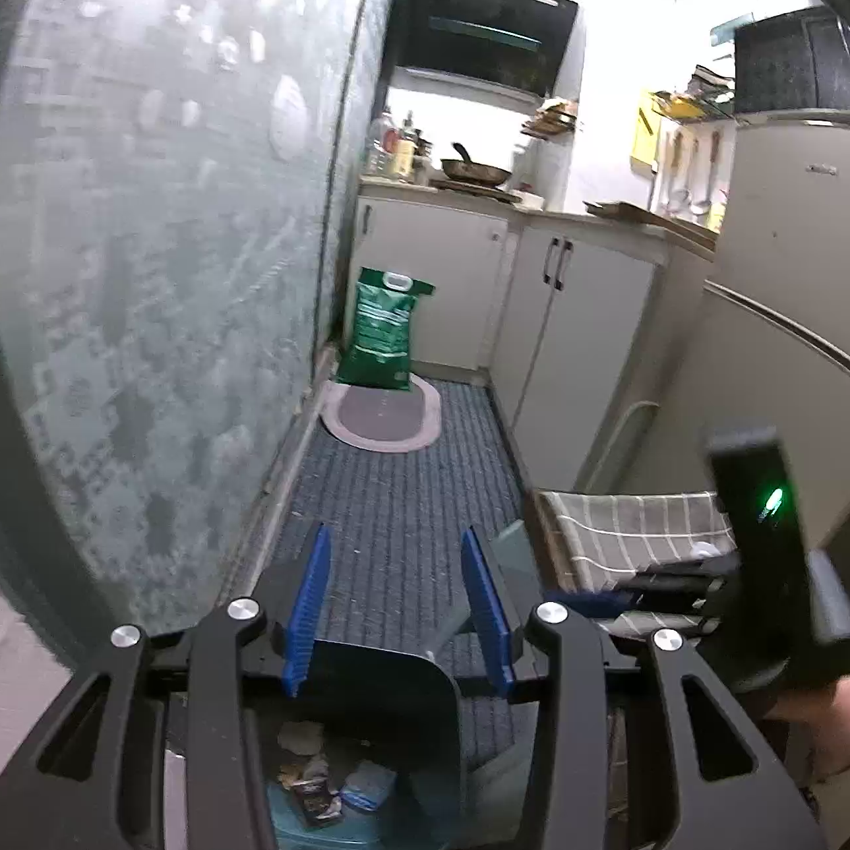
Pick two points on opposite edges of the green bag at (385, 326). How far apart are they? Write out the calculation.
Physical size ≈ 41.7 cm
Edge pixels: (372, 386), (398, 274)
Size in the image = √((398 − 372)² + (386 − 274)²) = 115 px
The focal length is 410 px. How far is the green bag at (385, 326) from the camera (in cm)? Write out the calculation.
Depth = focal length × physical size / size in the image = 410 × 41.7 / 115 = 148.7 cm
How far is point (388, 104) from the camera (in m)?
1.411
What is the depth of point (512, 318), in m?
1.324
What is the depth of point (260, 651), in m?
0.070
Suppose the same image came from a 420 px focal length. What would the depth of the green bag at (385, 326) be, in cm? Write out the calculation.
Depth = focal length × physical size / size in the image = 420 × 41.7 / 115 = 152.3 cm
